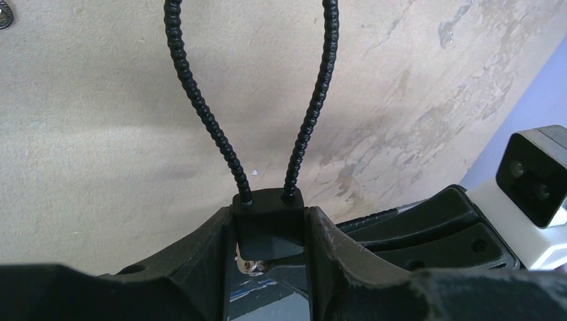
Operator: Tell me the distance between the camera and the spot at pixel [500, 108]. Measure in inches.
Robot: About 19.1 in.
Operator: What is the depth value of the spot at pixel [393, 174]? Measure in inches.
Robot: About 15.5 in.
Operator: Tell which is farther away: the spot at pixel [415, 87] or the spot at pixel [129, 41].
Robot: The spot at pixel [415, 87].
